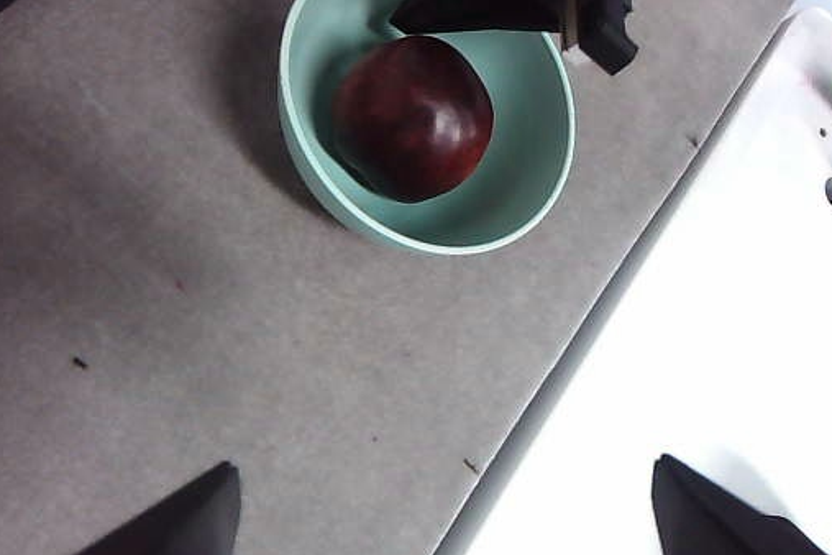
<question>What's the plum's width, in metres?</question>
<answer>roughly 0.060m</answer>
